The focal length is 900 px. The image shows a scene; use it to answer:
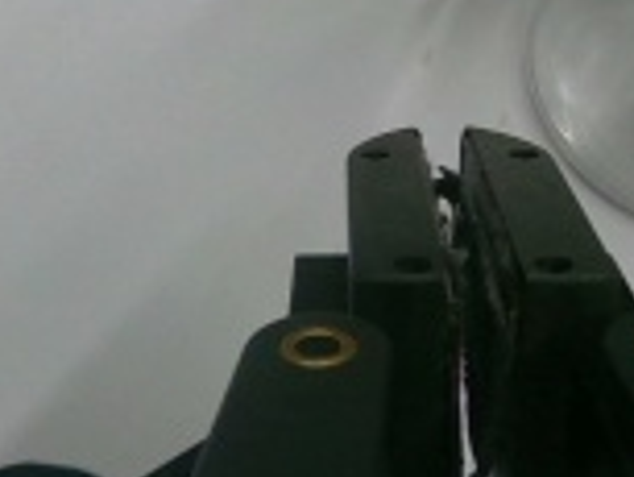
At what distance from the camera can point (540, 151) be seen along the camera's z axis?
111 millimetres

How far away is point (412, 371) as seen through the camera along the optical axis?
0.275 ft

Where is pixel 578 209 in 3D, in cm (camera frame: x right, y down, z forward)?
(2.8, -0.3, 9.4)

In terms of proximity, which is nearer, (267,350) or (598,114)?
(267,350)

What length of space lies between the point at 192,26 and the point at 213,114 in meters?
0.023

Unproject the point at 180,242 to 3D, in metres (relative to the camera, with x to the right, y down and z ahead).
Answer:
(-0.026, 0.001, 0.175)

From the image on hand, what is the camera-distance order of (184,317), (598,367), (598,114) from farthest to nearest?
(598,114), (184,317), (598,367)

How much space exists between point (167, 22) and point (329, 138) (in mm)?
44

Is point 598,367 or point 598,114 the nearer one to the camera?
point 598,367

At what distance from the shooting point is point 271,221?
7.08 inches

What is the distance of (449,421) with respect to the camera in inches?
3.39

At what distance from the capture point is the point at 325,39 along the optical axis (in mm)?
201

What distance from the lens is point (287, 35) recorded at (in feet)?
0.657

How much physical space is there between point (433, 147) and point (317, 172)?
0.087 feet

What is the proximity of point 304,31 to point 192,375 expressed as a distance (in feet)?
0.271

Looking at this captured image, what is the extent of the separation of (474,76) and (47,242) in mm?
99

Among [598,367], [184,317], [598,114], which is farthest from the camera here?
[598,114]

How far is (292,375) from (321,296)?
0.80 inches

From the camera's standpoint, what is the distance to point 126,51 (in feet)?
0.632

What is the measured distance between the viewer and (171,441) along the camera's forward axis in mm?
159

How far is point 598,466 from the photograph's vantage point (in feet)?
0.252

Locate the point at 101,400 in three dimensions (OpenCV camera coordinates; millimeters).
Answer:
(-37, 28, 160)

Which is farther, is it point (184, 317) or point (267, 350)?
point (184, 317)
